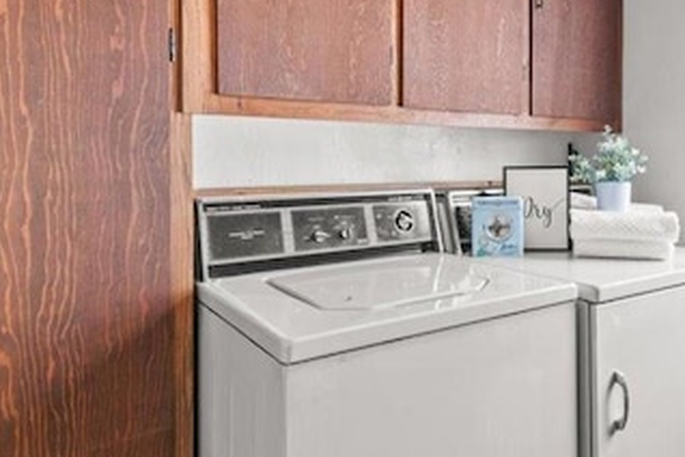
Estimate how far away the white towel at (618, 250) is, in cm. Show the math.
Edge pixels: (572, 248), (674, 251)
Actual span ≈ 29.2 cm
Apparent span = √((674 − 572)² + (251 − 248)²) = 102 px
Focal length ≈ 660 px
Depth = focal length × actual span / apparent span = 660 × 29.2 / 102 = 188.9 cm
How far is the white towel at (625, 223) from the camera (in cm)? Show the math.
Edge pixels: (569, 221), (679, 223)
Actual span ≈ 31.5 cm
Apparent span = √((679 − 569)² + (223 − 221)²) = 110 px
Depth = focal length × actual span / apparent span = 660 × 31.5 / 110 = 189.0 cm
